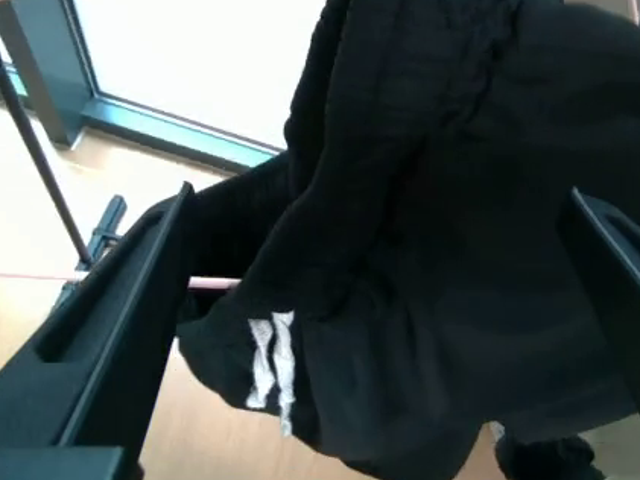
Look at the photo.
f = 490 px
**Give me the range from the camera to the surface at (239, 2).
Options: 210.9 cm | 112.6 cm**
112.6 cm

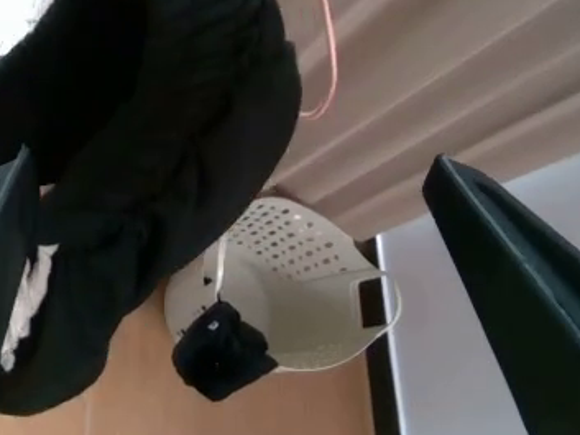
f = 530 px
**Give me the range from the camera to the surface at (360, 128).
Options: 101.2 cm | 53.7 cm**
101.2 cm

